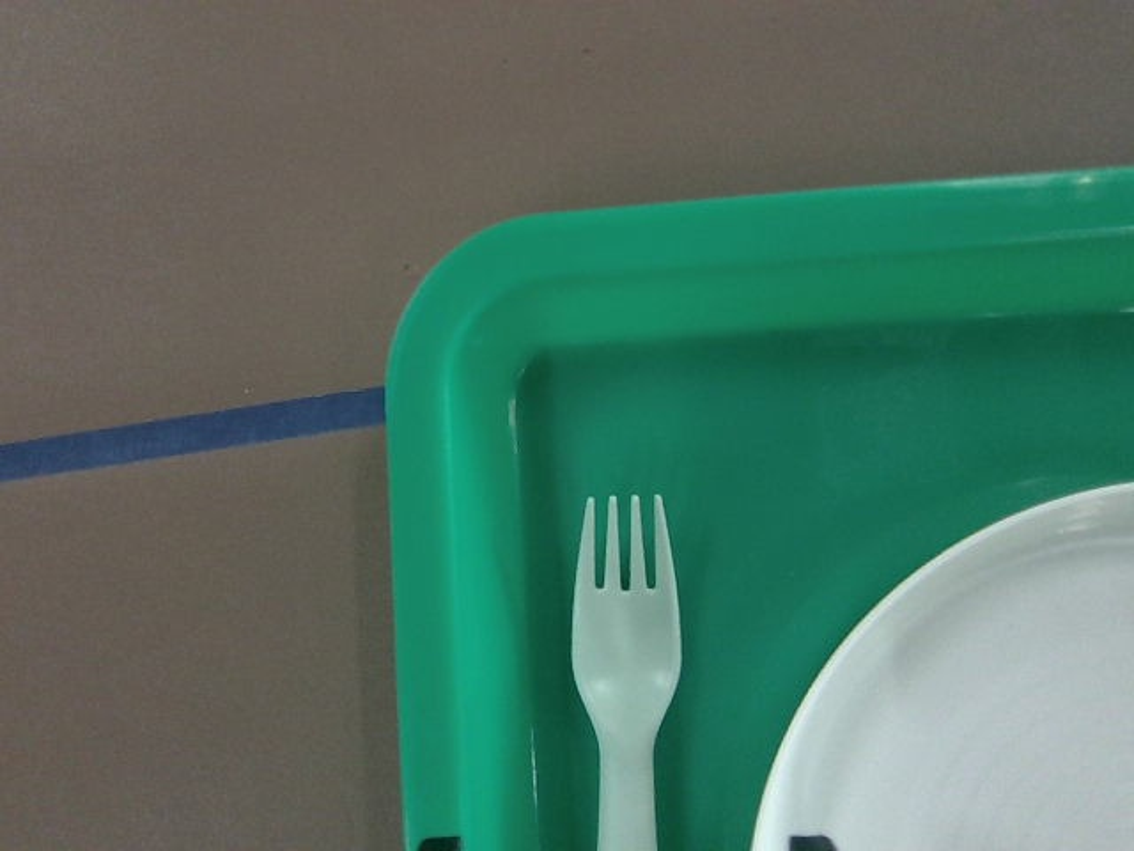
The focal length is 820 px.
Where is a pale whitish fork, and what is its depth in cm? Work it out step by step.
Pixel: (619, 637)
Edge pixels: (573, 672), (679, 672)
Size in the image = 679 − 573 = 106 px
True size ≈ 2.5 cm
Distance from the camera = focal length × true size ÷ size in the image = 820 × 2.5 ÷ 106 = 19.3 cm
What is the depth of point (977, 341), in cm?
20.0
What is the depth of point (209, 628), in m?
0.219
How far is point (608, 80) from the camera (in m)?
0.214
